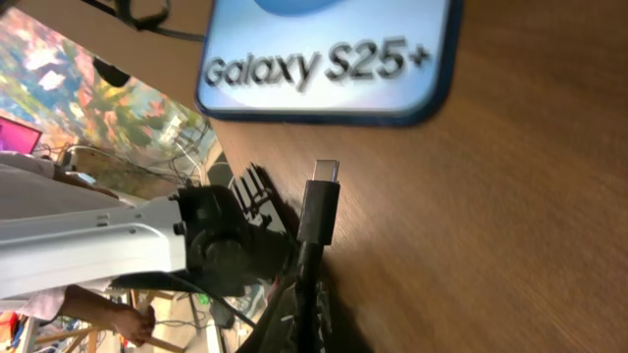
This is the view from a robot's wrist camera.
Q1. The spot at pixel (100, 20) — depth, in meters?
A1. Looks like 0.627 m.

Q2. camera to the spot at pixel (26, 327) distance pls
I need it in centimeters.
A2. Roughly 112.7 cm from the viewpoint.

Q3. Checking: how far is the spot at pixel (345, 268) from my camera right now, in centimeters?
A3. Maybe 37.3 cm.

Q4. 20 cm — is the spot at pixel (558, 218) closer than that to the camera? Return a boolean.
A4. false

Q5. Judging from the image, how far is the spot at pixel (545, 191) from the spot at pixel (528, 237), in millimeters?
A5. Approximately 42 mm.

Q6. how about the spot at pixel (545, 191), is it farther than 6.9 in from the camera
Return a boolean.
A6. true

